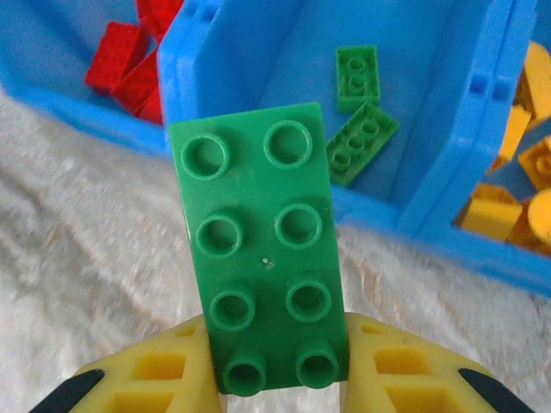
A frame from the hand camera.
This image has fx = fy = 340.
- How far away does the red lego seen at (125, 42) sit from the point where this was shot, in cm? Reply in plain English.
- The range from the camera to the red lego seen at (125, 42) is 28.7 cm.
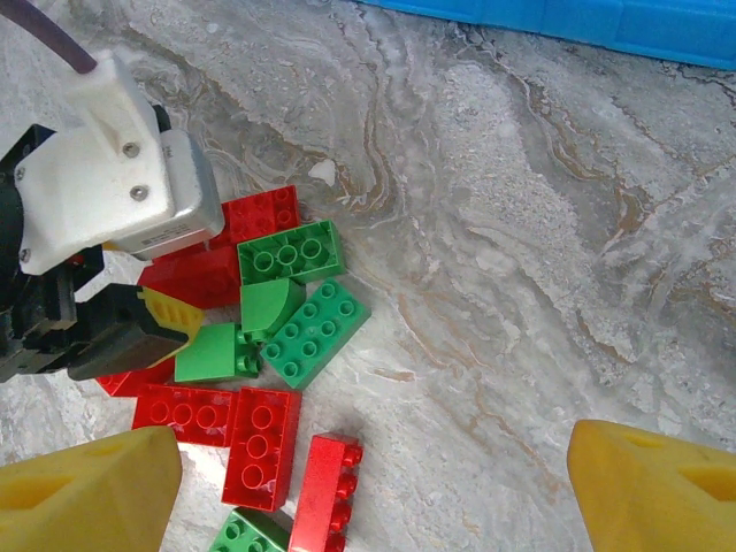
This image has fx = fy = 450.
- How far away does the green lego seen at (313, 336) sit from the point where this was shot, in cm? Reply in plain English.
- The range from the camera to the green lego seen at (313, 336) is 26.7 cm.
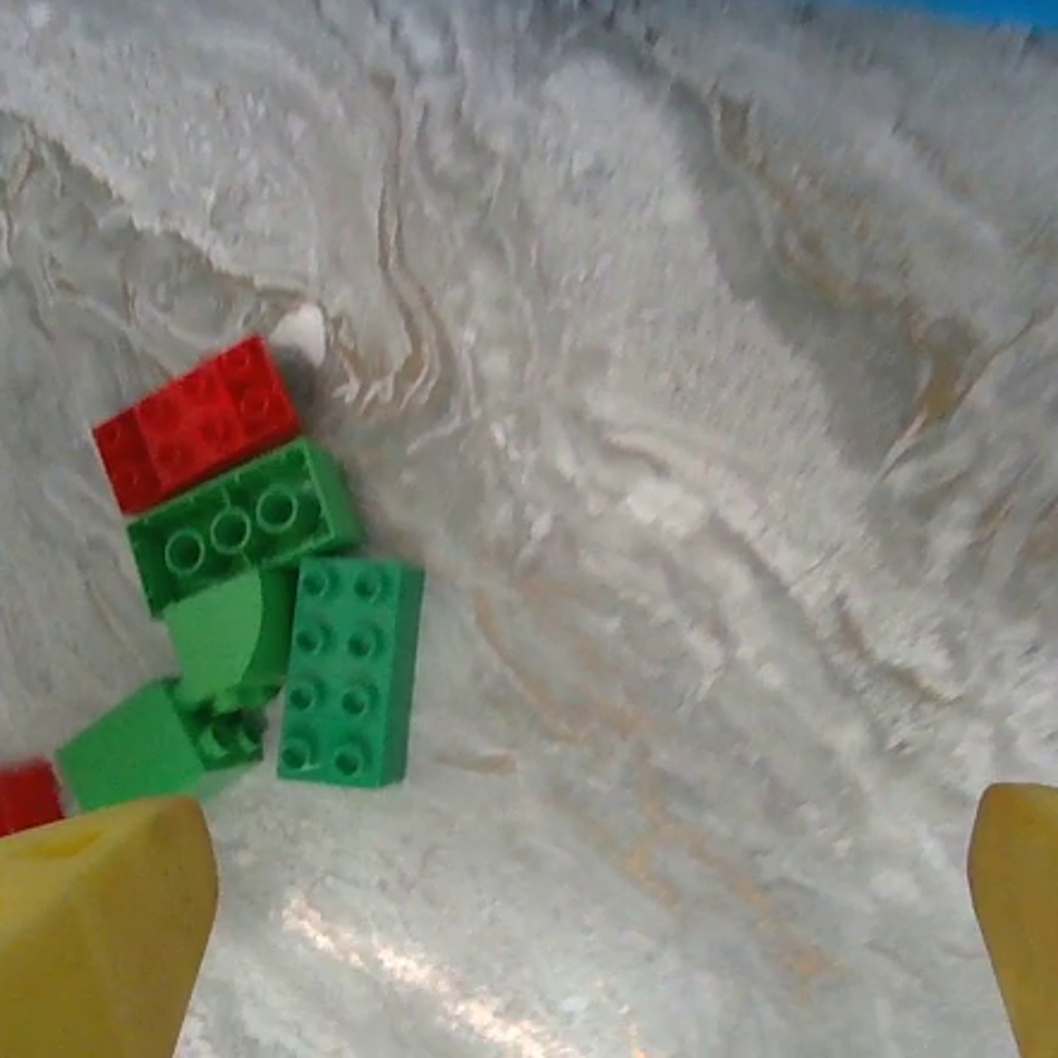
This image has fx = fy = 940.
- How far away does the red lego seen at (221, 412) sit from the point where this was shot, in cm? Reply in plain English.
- The range from the camera to the red lego seen at (221, 412) is 28.7 cm.
